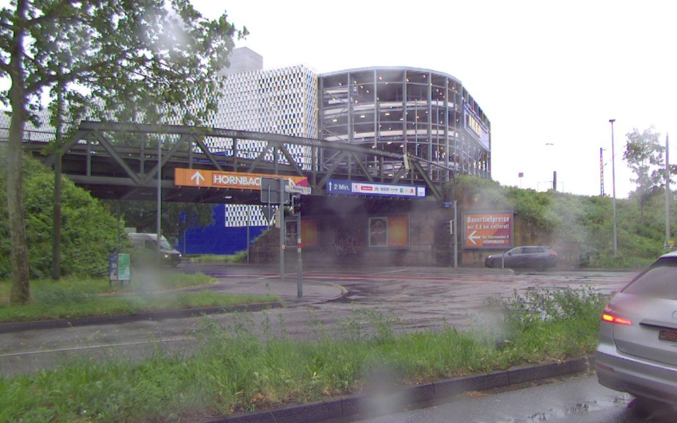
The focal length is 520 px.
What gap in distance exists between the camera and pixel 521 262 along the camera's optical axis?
33946 mm

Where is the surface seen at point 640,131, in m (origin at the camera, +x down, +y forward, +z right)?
(-6.90, 47.23, 27.16)

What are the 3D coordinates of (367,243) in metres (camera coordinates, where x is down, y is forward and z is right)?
(2.63, 44.44, 2.49)

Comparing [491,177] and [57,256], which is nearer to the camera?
[57,256]

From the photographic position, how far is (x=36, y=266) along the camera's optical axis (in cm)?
2049

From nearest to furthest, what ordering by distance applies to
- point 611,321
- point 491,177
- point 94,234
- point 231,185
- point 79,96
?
point 611,321, point 79,96, point 94,234, point 231,185, point 491,177

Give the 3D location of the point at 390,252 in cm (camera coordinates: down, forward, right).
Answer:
(334, 4380, 435)

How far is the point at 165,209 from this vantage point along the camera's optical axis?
62.4m

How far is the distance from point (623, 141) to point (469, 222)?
1930cm

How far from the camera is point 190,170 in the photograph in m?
32.6

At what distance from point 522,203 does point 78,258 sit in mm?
30883

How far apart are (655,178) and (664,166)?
5.10ft

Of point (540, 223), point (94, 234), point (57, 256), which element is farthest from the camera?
point (540, 223)

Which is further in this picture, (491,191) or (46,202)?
(491,191)

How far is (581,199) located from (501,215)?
13125 mm

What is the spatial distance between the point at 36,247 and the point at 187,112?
1218 cm

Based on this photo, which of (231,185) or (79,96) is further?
(231,185)

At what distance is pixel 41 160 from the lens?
1135 inches

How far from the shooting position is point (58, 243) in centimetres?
2207

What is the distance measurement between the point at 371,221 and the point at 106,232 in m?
24.7

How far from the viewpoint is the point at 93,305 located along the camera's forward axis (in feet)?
36.7

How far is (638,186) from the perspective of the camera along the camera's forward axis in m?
46.7

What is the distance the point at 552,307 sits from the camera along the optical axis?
8.39m
